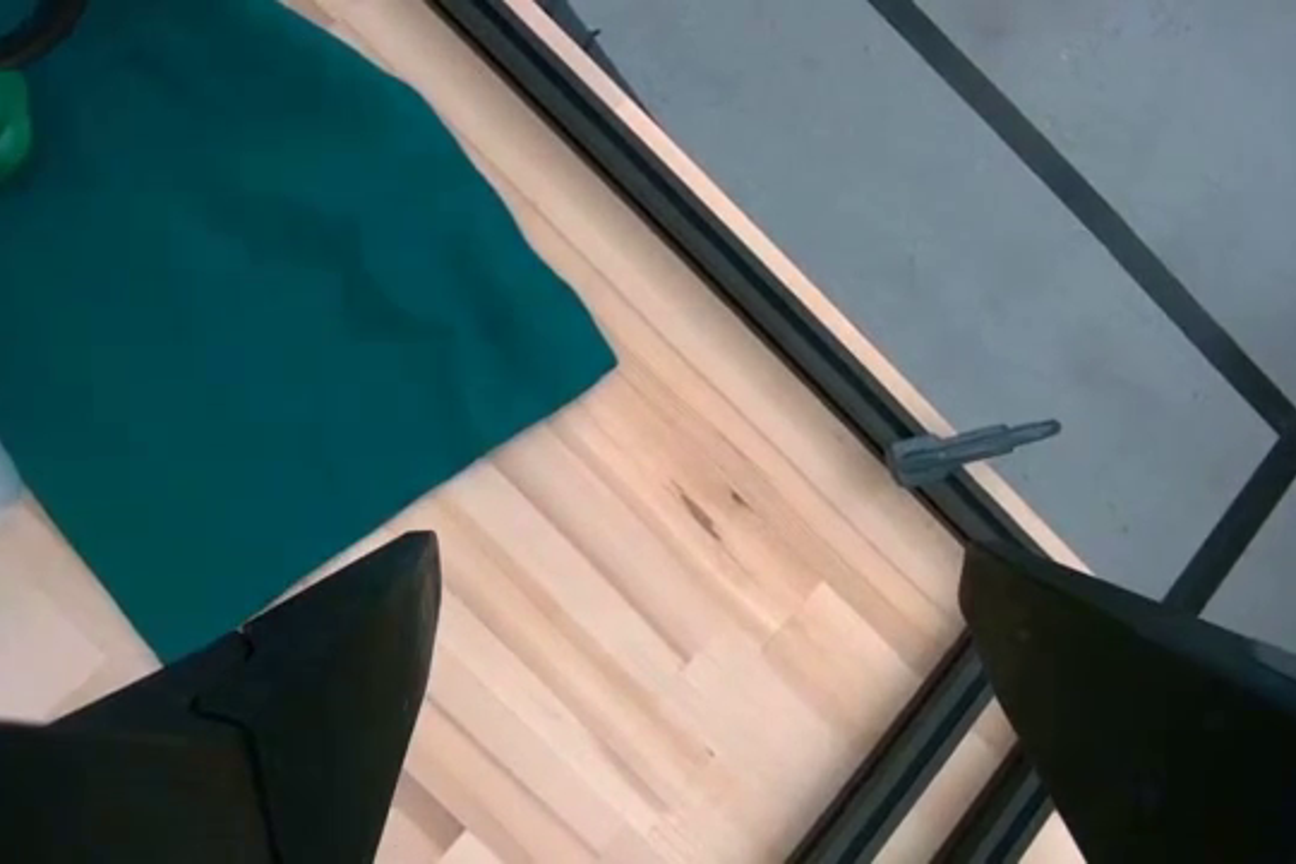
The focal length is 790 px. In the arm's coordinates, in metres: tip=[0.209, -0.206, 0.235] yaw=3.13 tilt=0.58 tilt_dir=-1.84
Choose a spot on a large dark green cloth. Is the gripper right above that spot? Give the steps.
Large dark green cloth: at (248, 320)
Going straight down, the gripper lands at: (556, 585)
Gap right in the picture: about -0.134 m
Gap up in the picture: about 0.110 m
Picture right, in the arm's axes = (cos(yaw), sin(yaw)) = (cos(3.13), sin(3.13)) = (-1.000, 0.012)
Picture up, in the arm's axes = (-sin(yaw), cos(yaw)) = (-0.012, -1.000)
Move = gap right * picture right + gap up * picture up = -0.134 * (-1.000, 0.012) + 0.110 * (-0.012, -1.000) = (0.133, -0.112) m
Goal = tip + move = (0.209, -0.206) + (0.133, -0.112) = (0.342, -0.318) m
Distance to move = sqrt(0.133^2 + (-0.112)^2) = 0.174 m
Lined up (within 0.02 m)? 0.174 >= 0.02, so no
